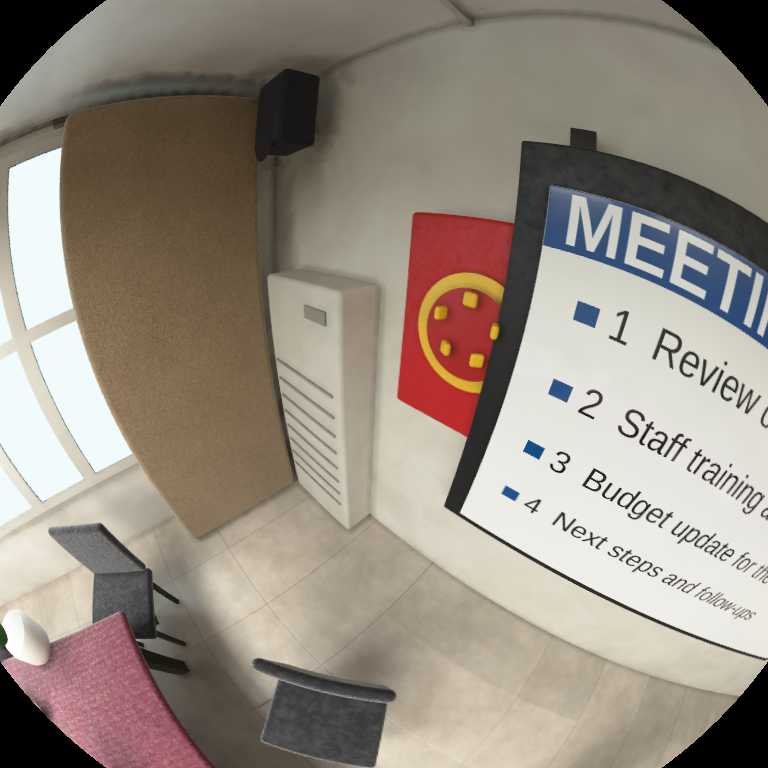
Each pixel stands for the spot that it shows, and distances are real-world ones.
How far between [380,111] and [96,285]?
157.6cm

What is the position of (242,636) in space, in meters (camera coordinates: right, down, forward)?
(-0.976, 1.742, 1.246)

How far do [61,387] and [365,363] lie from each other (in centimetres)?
198.7

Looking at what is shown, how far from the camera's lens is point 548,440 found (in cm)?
83.7

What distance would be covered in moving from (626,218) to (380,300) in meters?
1.104

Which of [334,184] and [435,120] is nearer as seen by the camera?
[435,120]

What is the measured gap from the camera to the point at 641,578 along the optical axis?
24.98 inches

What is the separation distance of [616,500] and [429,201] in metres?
1.315

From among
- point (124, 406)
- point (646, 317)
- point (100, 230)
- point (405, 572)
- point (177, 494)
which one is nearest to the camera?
point (646, 317)

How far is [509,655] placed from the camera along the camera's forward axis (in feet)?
3.945

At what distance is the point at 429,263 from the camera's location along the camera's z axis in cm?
97.4

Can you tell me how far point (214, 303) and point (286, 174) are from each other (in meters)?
0.995

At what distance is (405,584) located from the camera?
1.763m

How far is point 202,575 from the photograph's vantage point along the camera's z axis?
157.3 centimetres

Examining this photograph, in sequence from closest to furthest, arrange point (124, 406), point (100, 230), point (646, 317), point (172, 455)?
point (646, 317) < point (100, 230) < point (124, 406) < point (172, 455)

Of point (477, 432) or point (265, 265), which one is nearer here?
point (477, 432)

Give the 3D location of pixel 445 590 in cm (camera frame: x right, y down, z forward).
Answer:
(46.0, 154.4, 171.5)

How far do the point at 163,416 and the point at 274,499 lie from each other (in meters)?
1.348

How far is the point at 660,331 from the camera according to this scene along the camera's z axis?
0.484 metres

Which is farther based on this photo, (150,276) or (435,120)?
(150,276)

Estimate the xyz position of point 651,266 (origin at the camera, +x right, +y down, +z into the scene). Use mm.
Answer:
(669, -294, 446)

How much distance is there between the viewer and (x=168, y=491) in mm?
1511

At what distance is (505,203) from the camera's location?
0.783 metres
